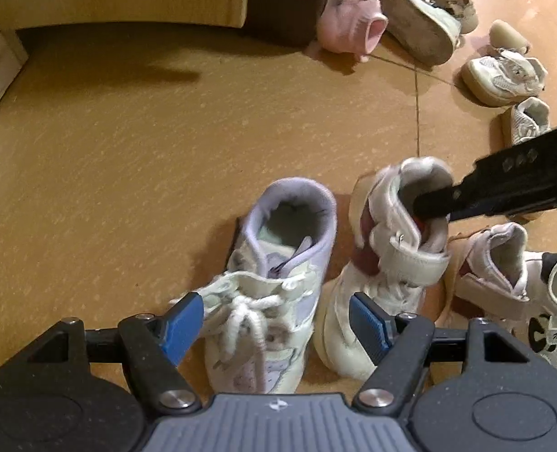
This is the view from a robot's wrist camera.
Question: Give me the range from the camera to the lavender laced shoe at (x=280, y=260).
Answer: About 21.6cm

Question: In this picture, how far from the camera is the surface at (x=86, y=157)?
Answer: About 28.8cm

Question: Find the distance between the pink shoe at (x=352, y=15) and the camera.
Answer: About 30.8cm

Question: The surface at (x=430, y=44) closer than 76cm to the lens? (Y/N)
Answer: Y

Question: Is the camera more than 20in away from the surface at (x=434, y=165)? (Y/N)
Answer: N

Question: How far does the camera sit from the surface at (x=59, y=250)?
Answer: About 25.7cm

